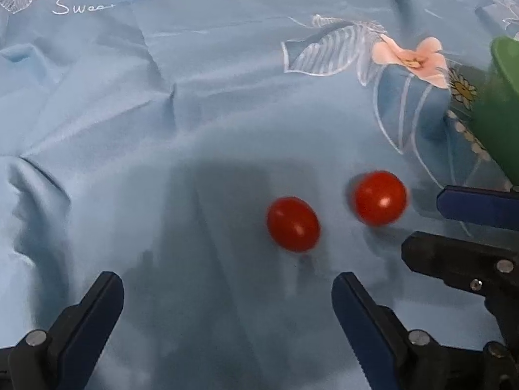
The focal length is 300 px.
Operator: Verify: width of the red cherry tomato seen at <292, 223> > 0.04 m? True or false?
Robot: false
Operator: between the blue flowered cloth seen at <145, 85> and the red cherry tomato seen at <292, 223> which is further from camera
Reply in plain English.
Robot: The blue flowered cloth is further.
